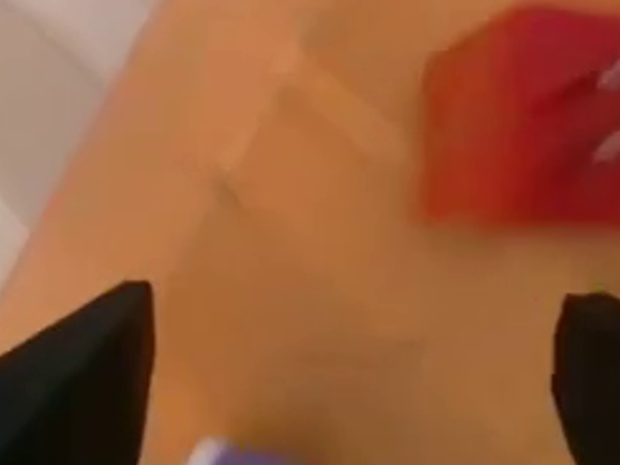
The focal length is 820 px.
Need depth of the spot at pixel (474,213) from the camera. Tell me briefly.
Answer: Its depth is about 7.3 in.
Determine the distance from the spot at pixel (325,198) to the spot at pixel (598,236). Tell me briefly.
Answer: Best guess: 2.8 in.
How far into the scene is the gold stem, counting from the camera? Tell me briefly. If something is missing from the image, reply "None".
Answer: None
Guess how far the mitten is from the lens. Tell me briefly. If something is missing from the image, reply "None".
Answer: None
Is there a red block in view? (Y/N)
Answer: Y
